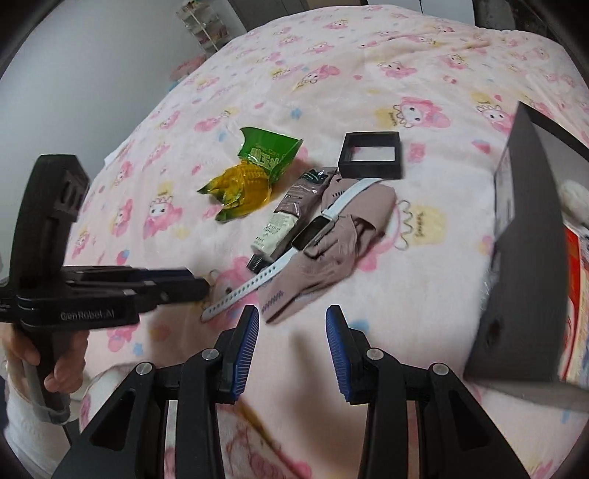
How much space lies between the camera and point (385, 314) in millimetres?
154

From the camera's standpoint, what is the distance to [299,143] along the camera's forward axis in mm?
238

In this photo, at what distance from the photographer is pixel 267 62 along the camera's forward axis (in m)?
0.464

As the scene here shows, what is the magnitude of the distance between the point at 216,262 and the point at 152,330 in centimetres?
12.0

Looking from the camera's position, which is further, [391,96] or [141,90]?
[141,90]

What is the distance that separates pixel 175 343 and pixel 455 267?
278mm

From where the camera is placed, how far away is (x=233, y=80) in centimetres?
47.7

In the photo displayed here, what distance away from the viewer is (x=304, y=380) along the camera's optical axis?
0.501 ft

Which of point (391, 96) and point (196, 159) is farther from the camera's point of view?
point (196, 159)

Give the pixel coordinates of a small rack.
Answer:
[202,26]

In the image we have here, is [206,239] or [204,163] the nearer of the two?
[206,239]

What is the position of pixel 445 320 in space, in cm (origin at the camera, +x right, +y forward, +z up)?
(11.6, 13.6, -5.1)

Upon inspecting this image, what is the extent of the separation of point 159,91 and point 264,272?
210.2 centimetres

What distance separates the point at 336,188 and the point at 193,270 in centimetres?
18.4

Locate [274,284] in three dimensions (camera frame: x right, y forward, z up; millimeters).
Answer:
(-14, 187, -27)

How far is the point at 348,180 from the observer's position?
0.765 ft

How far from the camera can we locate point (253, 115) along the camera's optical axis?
340mm

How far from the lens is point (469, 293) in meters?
0.138
